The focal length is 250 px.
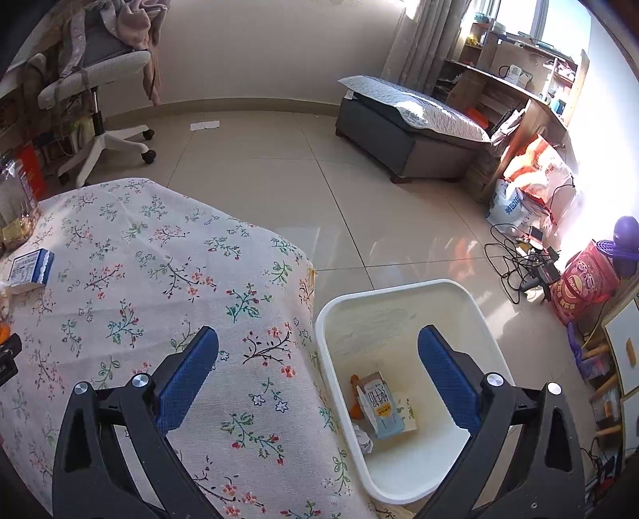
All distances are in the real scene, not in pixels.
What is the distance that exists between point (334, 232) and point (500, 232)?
2.846 ft

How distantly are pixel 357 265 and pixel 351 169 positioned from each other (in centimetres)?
53.6

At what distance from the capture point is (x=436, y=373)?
0.083 meters

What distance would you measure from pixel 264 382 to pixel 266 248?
0.496 feet

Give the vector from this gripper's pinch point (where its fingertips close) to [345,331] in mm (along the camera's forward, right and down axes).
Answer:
(161, 30, 50)

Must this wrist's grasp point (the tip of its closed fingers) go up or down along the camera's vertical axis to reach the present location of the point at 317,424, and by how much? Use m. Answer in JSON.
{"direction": "down", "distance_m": 0.087}

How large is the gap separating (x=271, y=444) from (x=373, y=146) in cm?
114.1

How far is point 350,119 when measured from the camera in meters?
1.092

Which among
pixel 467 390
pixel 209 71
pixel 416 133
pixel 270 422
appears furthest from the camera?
pixel 209 71

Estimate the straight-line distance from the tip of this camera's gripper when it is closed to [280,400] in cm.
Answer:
8.0

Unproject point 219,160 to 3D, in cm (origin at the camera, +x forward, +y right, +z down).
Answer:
(87.0, -40.3, -40.1)

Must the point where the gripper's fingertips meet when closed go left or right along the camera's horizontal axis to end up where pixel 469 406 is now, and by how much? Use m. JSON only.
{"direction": "right", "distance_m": 0.047}

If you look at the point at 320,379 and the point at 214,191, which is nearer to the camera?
the point at 320,379

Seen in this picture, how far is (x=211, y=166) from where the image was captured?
834mm

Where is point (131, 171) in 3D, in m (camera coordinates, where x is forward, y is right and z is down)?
(0.742, -0.775, -0.368)

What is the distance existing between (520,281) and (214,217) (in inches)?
41.99

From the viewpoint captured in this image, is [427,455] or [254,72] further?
[254,72]

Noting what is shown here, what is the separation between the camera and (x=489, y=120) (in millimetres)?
1090

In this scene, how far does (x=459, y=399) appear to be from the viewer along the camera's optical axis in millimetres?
64

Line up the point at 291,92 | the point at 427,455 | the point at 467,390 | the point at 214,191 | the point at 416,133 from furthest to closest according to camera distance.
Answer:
1. the point at 291,92
2. the point at 416,133
3. the point at 214,191
4. the point at 427,455
5. the point at 467,390

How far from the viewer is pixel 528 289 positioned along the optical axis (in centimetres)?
69.8

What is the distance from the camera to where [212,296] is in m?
0.211

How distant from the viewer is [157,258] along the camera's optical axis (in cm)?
23.2

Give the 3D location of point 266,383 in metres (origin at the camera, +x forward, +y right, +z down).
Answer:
(0.167, -0.041, 0.093)

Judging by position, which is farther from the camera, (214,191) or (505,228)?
(505,228)

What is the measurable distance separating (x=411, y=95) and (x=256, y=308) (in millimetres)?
999

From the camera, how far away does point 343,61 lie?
121.3 cm
